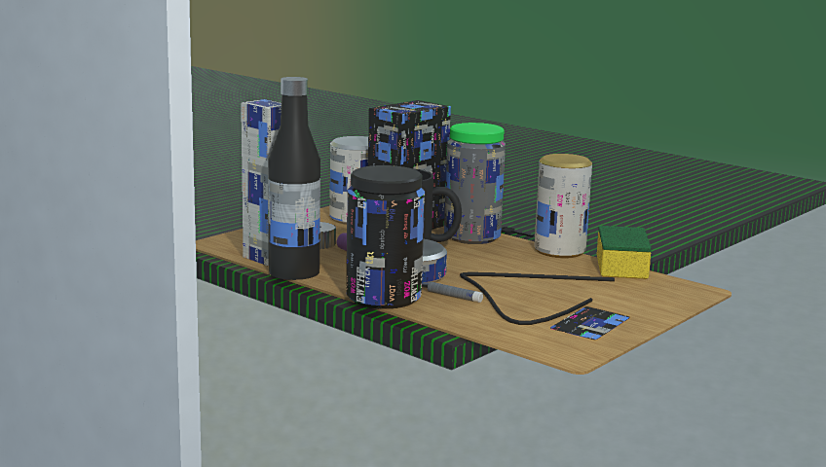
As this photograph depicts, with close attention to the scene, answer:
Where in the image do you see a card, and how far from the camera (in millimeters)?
(590, 323), 1248 millimeters

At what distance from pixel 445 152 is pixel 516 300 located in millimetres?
319

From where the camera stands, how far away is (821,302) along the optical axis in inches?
165.19

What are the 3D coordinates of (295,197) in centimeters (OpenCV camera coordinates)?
(-13.4, -4.1, 133.3)

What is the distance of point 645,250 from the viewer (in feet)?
4.555

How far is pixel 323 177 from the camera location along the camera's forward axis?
1.858m

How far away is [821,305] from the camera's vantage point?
4165 mm

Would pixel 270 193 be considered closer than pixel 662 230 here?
Yes

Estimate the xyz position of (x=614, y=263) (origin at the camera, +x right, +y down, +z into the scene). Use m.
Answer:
(0.241, 0.036, 1.396)

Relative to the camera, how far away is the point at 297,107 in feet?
4.329

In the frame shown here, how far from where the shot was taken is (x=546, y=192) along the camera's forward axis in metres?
1.454

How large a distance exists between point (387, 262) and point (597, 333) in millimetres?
235

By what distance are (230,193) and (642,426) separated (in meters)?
1.780

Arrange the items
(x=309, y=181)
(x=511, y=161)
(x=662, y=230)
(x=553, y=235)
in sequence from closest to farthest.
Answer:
(x=309, y=181) < (x=553, y=235) < (x=662, y=230) < (x=511, y=161)

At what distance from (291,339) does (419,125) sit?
2282mm

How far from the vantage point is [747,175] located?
1.954 m

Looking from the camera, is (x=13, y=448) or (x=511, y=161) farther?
(x=511, y=161)

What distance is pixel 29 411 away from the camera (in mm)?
1065
